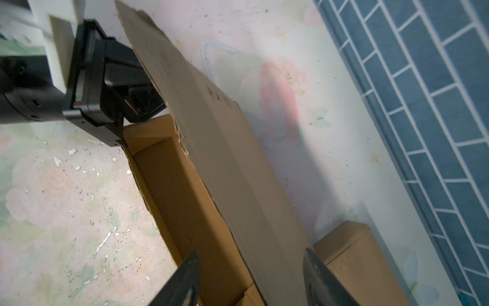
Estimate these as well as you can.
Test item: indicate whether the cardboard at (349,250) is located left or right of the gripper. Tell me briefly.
That's right.

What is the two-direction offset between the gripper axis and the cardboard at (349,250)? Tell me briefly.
It's 0.167 m to the right and 0.164 m down.

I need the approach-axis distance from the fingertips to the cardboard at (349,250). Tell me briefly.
Still 0.128 m.

